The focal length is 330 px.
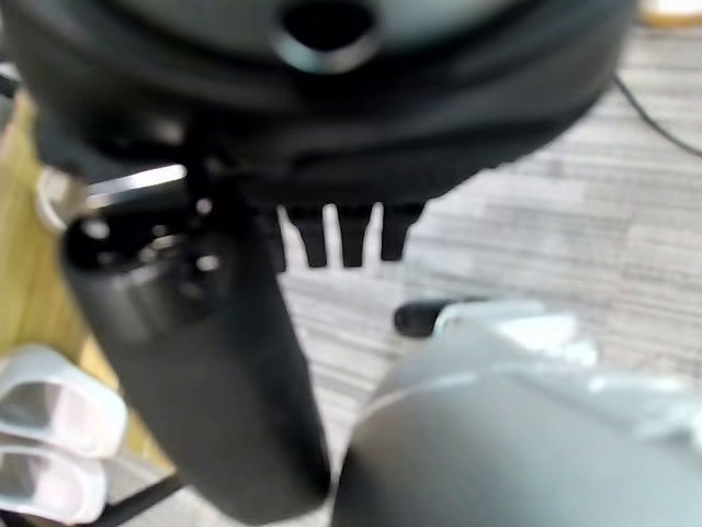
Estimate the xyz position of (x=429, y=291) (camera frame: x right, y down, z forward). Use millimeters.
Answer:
(142, 32, 597)

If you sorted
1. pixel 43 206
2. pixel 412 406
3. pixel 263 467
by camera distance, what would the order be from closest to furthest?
pixel 263 467, pixel 412 406, pixel 43 206

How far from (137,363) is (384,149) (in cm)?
6.6

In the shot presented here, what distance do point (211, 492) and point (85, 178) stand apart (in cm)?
8.7

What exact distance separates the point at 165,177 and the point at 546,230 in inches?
23.65

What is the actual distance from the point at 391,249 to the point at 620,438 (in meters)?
0.090

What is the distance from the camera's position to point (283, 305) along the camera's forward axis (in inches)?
3.31

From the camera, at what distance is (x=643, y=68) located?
53.2 cm

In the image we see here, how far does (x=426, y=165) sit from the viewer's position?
6.8cm

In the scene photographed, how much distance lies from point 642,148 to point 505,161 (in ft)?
2.079

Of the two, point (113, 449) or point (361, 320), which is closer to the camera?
point (113, 449)

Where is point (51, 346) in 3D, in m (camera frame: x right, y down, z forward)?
(-0.452, 0.110, 0.502)

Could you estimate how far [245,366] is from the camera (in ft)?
0.256

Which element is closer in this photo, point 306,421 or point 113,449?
point 306,421

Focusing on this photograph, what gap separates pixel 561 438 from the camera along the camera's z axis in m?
0.078

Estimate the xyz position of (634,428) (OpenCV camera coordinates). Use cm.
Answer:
(8.6, 4.7, 10.1)

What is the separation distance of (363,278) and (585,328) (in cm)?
36.6

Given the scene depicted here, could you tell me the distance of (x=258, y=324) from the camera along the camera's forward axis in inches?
3.02

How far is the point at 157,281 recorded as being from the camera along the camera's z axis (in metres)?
0.061

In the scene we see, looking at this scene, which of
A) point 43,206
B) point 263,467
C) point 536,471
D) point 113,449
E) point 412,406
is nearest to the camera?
point 536,471

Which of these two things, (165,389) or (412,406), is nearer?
(165,389)

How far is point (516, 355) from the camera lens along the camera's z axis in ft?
0.552

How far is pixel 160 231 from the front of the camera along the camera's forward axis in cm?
6.4
